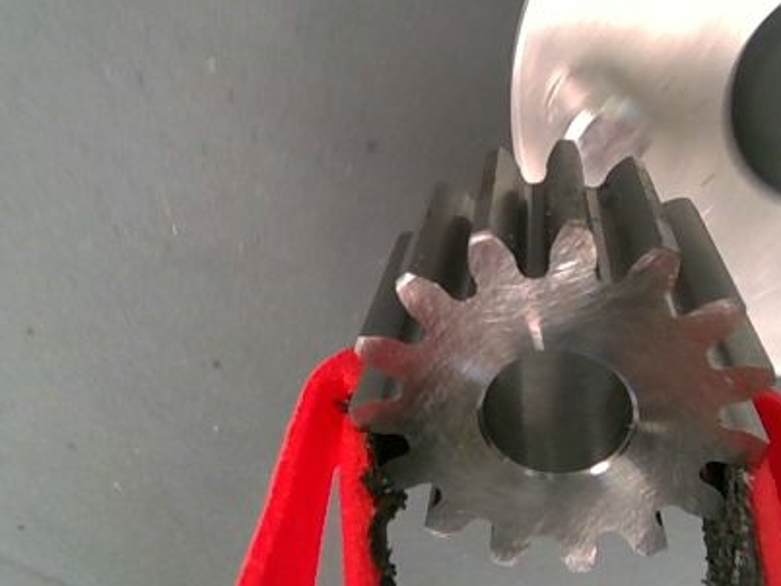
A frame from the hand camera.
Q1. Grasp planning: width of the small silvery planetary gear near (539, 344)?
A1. The real-world width of the small silvery planetary gear near (539, 344) is close to 40 mm.

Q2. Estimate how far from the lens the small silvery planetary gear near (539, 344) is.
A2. The small silvery planetary gear near (539, 344) appears at a camera distance of 72 mm.

